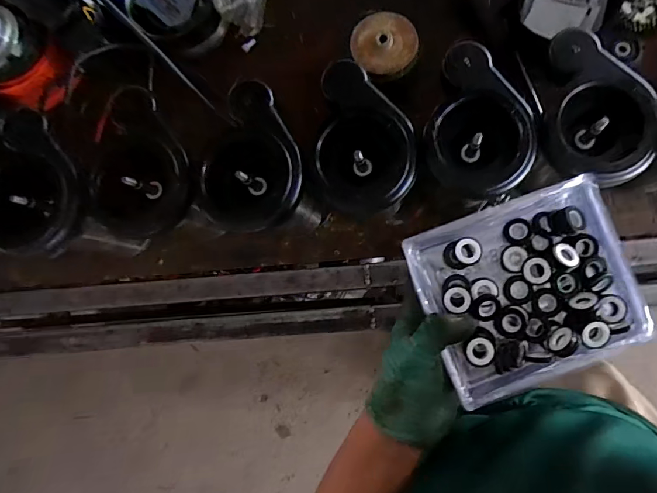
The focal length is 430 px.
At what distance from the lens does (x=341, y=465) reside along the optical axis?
343 millimetres

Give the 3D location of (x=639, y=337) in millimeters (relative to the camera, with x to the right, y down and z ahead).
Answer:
(253, 74, 318)

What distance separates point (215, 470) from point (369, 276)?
4.199ft

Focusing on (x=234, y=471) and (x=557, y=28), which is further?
(x=234, y=471)

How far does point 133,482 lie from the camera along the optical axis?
5.247 feet

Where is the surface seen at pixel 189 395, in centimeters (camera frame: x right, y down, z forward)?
(-47.7, 52.2, 158.6)

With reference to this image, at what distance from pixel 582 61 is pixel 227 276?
54.6 centimetres

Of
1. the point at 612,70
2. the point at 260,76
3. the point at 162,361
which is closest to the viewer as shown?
the point at 612,70

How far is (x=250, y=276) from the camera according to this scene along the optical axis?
662 millimetres

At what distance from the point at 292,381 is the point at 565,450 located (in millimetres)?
1180

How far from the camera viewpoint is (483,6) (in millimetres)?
613

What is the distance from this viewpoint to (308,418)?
4.486ft

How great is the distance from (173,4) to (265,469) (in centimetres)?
151.6

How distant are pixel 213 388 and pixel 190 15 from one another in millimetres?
1260

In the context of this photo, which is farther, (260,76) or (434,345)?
(260,76)

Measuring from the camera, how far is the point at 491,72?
17.24 inches

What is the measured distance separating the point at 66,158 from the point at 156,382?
1.22 metres

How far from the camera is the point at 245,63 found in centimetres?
70.6

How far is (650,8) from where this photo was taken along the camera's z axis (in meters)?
0.57

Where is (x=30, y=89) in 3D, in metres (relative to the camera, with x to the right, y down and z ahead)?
(-0.462, -0.247, 0.735)

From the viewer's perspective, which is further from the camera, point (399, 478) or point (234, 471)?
point (234, 471)

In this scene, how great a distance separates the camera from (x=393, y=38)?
1.852 ft

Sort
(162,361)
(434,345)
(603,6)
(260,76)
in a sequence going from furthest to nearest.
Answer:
(162,361)
(260,76)
(603,6)
(434,345)
